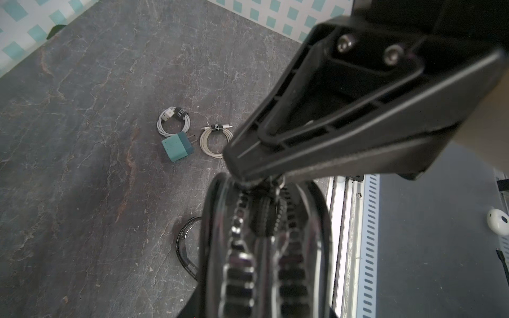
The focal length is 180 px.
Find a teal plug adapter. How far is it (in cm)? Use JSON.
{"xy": [177, 146], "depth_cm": 34.5}
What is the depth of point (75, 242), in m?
0.284
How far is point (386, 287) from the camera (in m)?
0.352
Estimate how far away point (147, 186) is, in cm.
33.4
